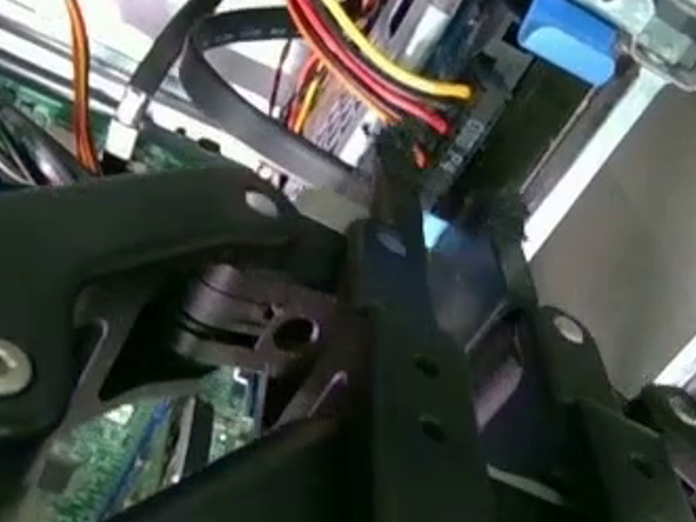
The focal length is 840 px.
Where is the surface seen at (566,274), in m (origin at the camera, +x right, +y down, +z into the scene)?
(0.072, 0.005, 0.273)

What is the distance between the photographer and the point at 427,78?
15.4 centimetres

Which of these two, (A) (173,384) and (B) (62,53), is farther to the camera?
(B) (62,53)

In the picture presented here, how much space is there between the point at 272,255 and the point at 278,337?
12mm

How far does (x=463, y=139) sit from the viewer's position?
0.15 metres

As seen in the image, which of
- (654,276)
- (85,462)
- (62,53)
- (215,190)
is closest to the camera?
(215,190)

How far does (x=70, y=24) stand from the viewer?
0.895ft

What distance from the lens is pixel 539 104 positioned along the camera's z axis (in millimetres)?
154

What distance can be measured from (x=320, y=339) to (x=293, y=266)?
1.1cm

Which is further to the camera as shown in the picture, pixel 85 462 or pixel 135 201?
pixel 85 462

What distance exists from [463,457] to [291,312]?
3.6cm

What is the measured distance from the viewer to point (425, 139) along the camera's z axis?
15.4 centimetres

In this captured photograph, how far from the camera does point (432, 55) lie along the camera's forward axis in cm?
15.5

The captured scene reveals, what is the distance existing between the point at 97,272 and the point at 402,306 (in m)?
0.04

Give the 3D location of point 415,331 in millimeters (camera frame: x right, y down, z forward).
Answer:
(8, 8, 96)

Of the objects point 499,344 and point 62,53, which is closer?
point 499,344

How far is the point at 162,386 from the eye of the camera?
0.344 feet

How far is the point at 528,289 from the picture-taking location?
130 mm

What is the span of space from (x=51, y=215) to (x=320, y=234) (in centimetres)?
3.8

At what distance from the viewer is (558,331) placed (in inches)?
4.72

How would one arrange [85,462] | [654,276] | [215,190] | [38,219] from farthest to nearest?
[85,462]
[654,276]
[215,190]
[38,219]

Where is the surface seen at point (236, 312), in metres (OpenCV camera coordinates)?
(-0.014, 0.006, 0.105)

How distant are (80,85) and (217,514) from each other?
228 mm
